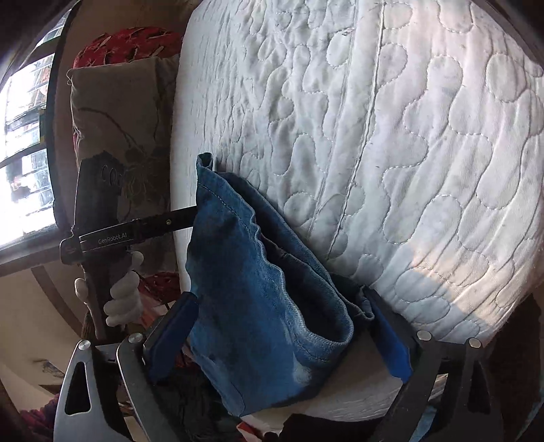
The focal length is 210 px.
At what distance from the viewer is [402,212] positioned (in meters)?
0.07

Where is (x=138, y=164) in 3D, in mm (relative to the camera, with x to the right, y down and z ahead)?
(-307, -154, 373)

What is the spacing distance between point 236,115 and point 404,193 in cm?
13.5

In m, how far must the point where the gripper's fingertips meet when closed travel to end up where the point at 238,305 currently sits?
0.03

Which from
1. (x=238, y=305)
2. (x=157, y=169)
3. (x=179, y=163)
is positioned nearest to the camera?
(x=238, y=305)

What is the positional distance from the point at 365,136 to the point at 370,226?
0.127 feet

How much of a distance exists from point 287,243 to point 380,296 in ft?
0.19

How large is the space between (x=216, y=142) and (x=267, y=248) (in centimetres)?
12.5

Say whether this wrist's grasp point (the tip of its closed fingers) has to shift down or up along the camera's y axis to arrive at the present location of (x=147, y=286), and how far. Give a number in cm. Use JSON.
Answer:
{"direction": "down", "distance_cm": 17.0}

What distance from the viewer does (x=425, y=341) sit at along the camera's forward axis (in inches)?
2.38

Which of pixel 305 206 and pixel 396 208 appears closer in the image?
pixel 396 208

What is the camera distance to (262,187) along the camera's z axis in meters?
0.14

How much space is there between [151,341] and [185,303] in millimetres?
35

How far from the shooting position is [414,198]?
6.5 centimetres

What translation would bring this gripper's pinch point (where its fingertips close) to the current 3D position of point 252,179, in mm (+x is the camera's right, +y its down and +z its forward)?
(-19, -75, 17)

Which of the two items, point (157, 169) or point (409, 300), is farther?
point (157, 169)

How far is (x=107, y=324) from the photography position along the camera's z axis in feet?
0.52

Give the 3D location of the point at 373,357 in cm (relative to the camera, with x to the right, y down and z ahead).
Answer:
(5.6, 7.3, 9.8)

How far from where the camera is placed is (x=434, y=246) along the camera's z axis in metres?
0.06

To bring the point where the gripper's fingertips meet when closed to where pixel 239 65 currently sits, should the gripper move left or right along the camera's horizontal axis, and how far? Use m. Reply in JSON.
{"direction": "left", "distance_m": 0.031}

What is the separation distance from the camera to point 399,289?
79mm

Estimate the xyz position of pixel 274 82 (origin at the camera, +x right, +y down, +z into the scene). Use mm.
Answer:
(-1, -91, 102)

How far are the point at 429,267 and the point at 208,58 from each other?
26.6cm

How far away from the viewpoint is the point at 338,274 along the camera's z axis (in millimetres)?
107

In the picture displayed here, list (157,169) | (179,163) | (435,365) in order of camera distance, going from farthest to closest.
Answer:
(157,169) → (179,163) → (435,365)

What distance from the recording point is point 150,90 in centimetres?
29.7

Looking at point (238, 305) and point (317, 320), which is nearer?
point (317, 320)
